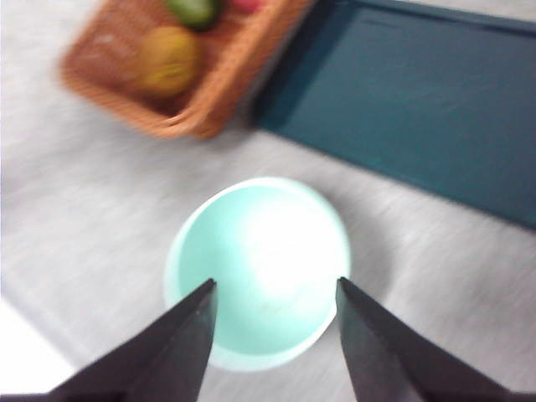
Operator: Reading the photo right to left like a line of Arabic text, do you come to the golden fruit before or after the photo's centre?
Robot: after
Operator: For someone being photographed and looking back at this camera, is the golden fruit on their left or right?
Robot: right
